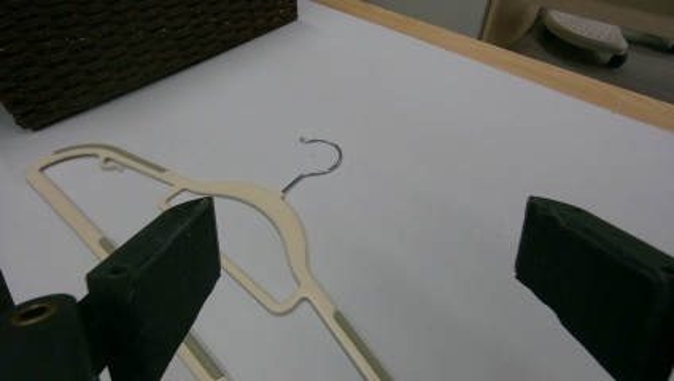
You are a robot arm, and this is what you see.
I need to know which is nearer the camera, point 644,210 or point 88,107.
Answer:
point 644,210
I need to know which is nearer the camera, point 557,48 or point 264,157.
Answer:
point 264,157
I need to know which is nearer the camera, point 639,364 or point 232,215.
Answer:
point 639,364
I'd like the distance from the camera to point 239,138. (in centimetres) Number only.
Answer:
34.2
